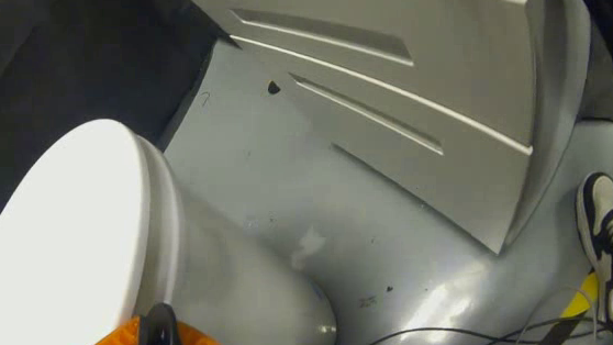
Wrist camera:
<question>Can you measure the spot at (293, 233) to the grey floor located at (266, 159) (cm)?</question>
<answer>20.1 centimetres</answer>
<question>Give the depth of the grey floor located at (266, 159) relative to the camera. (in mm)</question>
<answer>752 millimetres</answer>
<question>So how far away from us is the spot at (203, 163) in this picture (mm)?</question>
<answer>854 millimetres</answer>
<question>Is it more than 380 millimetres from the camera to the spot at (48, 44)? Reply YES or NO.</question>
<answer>YES</answer>
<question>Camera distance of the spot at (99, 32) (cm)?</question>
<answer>79.3 centimetres</answer>
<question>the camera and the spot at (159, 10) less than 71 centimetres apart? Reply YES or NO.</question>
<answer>NO</answer>
